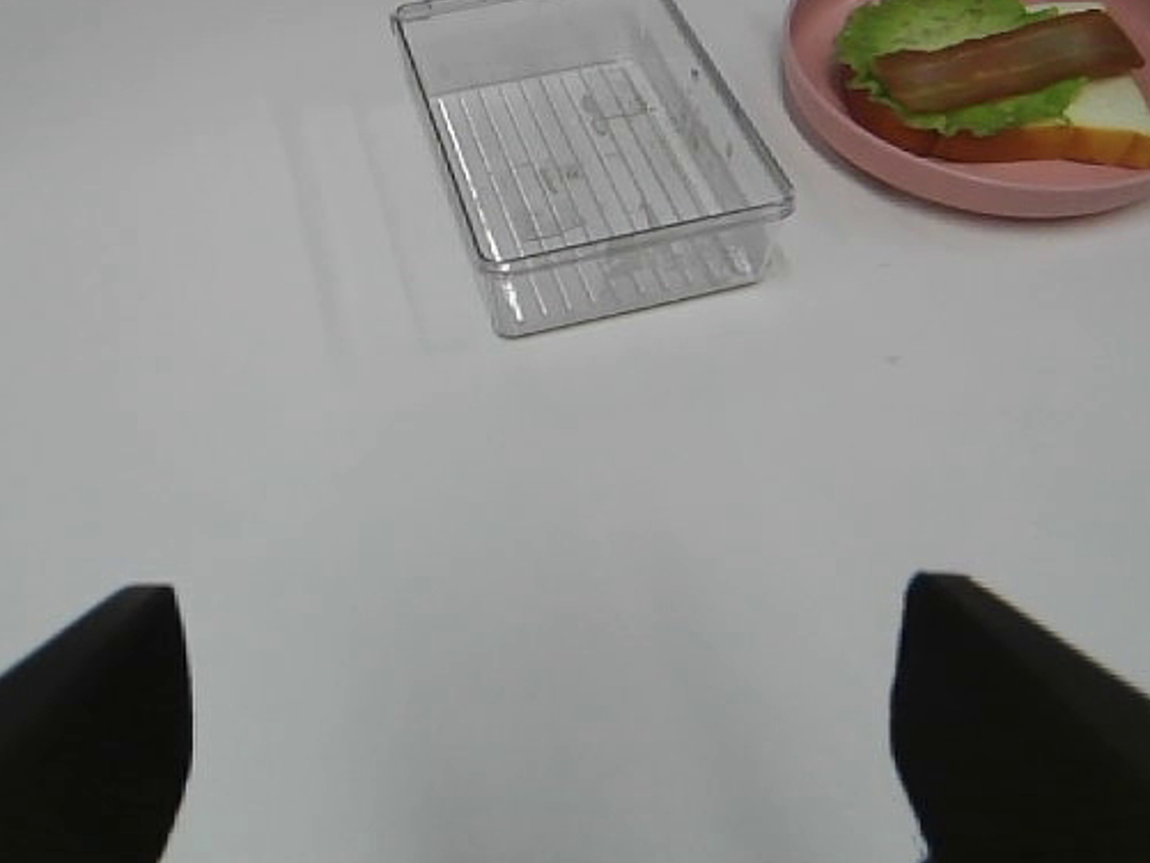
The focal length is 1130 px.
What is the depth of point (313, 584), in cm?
40.0
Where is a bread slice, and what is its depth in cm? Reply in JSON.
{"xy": [1105, 129], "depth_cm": 51.6}
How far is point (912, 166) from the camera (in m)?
0.503
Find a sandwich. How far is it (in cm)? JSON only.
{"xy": [962, 76], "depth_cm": 53.0}
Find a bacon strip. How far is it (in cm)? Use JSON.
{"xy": [1070, 44], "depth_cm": 53.7}
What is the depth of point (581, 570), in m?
0.402
